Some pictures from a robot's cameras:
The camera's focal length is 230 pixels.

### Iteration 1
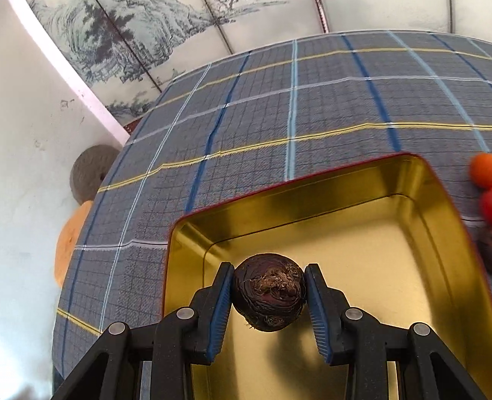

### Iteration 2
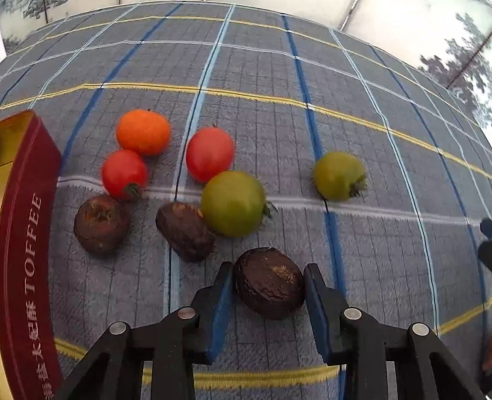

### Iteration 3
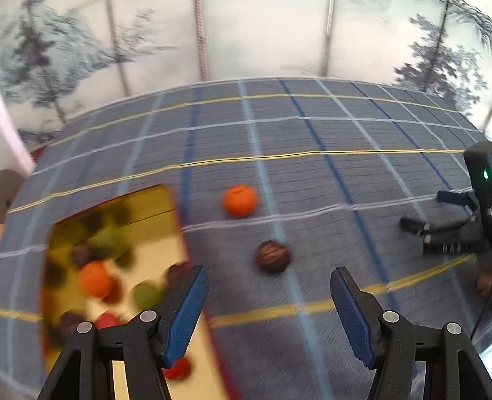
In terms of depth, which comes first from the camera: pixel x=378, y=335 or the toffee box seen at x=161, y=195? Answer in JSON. {"value": "pixel x=378, y=335"}
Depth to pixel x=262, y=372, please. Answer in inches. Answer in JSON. {"value_in": 6.2}
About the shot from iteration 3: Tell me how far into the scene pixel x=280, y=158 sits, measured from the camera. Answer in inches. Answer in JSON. {"value_in": 13.2}
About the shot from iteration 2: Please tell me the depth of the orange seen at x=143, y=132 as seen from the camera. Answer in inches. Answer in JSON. {"value_in": 5.1}
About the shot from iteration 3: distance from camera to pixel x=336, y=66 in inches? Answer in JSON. {"value_in": 31.8}
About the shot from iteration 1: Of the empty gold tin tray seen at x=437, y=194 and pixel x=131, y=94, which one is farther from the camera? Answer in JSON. {"value": "pixel x=131, y=94"}
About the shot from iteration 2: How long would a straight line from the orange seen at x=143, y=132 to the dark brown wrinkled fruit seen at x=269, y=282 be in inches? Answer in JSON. {"value_in": 4.4}
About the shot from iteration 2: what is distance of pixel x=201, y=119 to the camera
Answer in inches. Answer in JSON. {"value_in": 7.0}
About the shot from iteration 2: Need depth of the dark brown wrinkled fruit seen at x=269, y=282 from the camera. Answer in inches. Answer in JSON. {"value_in": 4.0}
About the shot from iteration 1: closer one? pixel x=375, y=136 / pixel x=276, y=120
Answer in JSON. {"value": "pixel x=375, y=136"}
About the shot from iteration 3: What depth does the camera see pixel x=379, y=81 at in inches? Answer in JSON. {"value_in": 31.4}
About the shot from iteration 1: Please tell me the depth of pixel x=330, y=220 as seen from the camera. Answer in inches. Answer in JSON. {"value_in": 6.5}
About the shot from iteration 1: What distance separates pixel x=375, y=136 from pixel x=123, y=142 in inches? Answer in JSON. {"value_in": 70.3}
